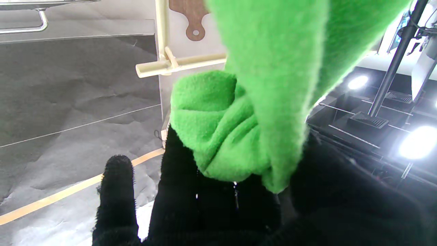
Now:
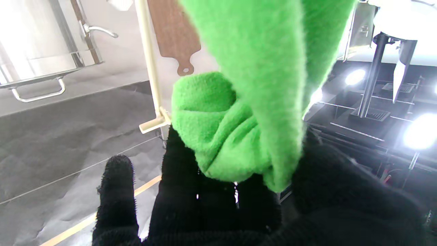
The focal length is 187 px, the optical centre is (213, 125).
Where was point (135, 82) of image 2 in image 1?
[135, 34]
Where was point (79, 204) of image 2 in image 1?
[56, 171]
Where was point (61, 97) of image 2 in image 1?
[41, 35]
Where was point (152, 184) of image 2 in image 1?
[145, 159]
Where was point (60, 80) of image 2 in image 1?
[42, 12]
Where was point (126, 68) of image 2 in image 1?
[126, 14]
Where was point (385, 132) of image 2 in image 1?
[382, 139]
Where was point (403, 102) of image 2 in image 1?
[402, 112]
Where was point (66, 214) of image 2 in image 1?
[39, 181]
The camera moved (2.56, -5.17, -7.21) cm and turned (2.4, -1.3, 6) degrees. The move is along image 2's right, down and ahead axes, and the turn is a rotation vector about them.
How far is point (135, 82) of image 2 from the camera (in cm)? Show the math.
Match in image 1: (135, 34)
Lens distortion: small
Corrected for the turn = (135, 34) rotated by (-2.4, 1.3, -6) degrees = (133, 52)
Parallax in y = 52 − 82 = -30 px
Pixels from centre = 52 − 125 = -73 px
Depth = (focal length × move down − pixels from centre × move ahead) ÷ parallax = (187 × (-5.17) − (-73) × (-7.21)) ÷ (-30) = (-966.79 − 526.33) ÷ (-30) = -1493.12 ÷ (-30) = 49.8 cm
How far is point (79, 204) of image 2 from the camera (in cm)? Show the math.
Match in image 1: (56, 171)
Lens distortion: small
Corrected for the turn = (56, 171) rotated by (-2.4, 1.3, -6) degrees = (67, 194)
Parallax in x = 67 − 79 = -12 px
Pixels from centre = 67 − 213 = -146 px
Depth = (focal length × move right − pixels from centre × move ahead) ÷ parallax = (187 × 2.56 − (-146) × (-7.21)) ÷ (-12) = (478.72 − 1052.66) ÷ (-12) = -573.94 ÷ (-12) = 47.8 cm
